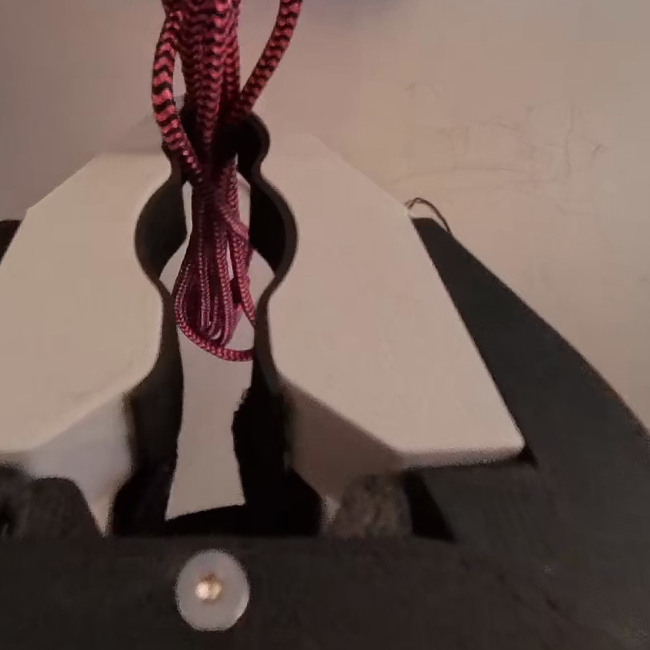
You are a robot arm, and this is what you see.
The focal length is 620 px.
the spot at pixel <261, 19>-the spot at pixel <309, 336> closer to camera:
spot at pixel <309, 336>
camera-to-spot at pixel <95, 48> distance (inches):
10.8
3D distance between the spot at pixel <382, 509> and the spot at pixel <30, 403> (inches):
1.5
